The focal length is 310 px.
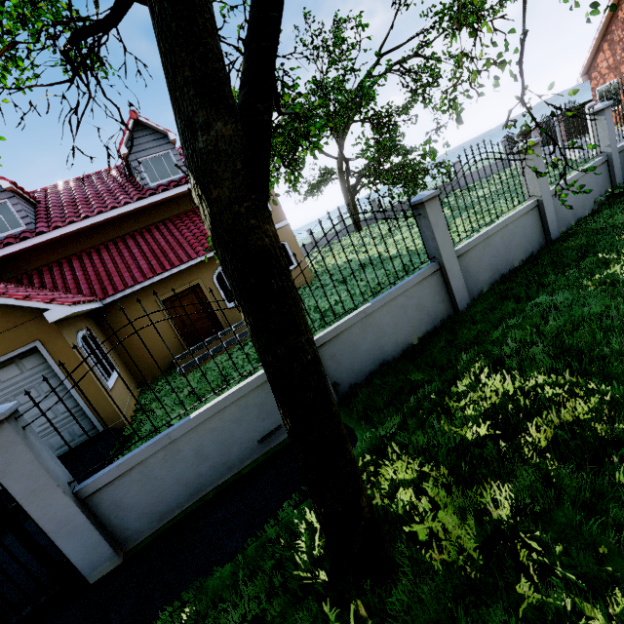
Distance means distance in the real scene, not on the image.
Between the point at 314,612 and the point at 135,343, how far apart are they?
35.5ft

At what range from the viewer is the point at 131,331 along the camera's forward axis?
1117cm

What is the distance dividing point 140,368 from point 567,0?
47.1ft

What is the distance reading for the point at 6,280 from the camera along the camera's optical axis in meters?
11.2

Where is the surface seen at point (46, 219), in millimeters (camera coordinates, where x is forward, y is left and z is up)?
(12000, 10219, 3544)

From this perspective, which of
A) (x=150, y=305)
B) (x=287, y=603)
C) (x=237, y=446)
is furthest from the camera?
(x=150, y=305)

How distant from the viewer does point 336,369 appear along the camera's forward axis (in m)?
5.51

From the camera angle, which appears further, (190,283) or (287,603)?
(190,283)

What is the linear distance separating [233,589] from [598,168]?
498 inches

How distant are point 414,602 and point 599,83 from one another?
25.3 metres

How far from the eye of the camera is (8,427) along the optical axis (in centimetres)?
354

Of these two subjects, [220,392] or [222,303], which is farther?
[222,303]

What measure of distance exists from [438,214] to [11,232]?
561 inches

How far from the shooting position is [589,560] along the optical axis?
2.27 meters

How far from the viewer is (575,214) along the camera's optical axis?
852cm

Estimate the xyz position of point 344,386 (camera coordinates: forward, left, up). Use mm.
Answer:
(5602, -586, -1339)

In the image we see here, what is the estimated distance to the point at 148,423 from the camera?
745 centimetres

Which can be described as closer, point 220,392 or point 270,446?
point 270,446

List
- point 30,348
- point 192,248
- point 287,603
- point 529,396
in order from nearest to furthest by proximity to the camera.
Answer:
point 287,603, point 529,396, point 30,348, point 192,248

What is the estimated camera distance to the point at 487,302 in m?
6.53

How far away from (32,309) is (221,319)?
6.14 meters

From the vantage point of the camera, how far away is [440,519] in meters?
2.81

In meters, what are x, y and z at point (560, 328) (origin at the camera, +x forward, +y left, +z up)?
(4.62, -3.68, -0.24)
